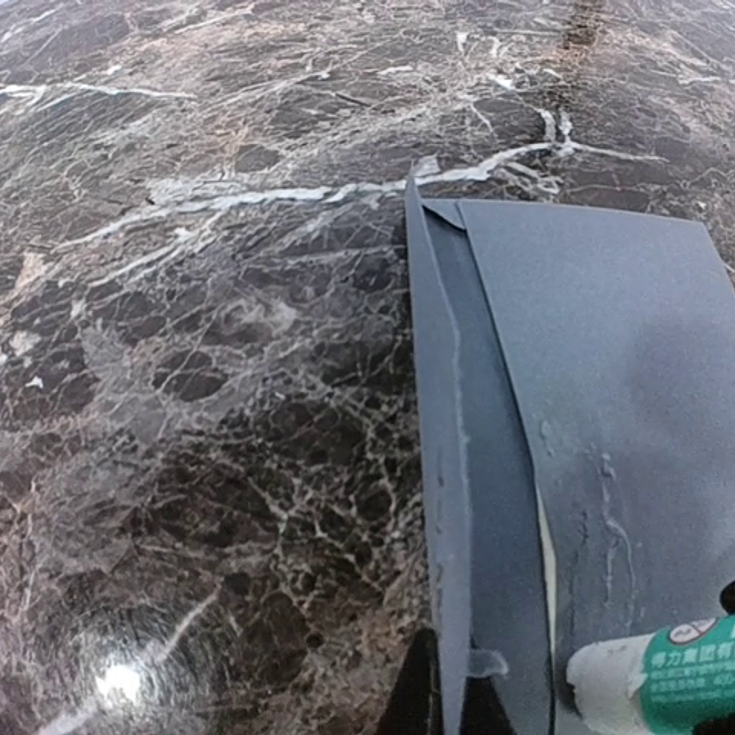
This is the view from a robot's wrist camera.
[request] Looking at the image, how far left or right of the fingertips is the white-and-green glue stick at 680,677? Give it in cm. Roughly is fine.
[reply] 4 right
